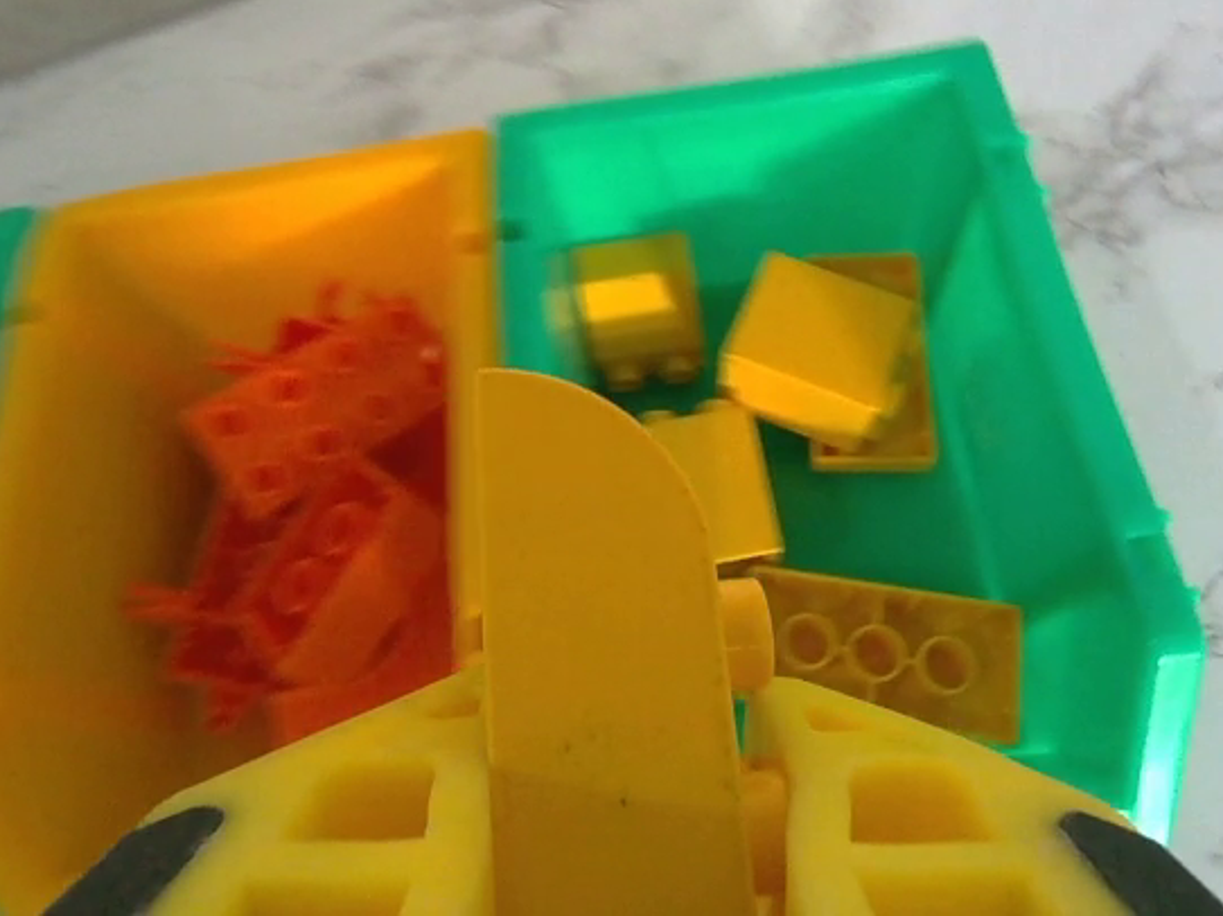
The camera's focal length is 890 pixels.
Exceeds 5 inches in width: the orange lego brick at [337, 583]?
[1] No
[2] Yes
[1] No
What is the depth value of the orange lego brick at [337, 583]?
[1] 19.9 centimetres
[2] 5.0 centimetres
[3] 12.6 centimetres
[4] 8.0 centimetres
[1] 19.9 centimetres
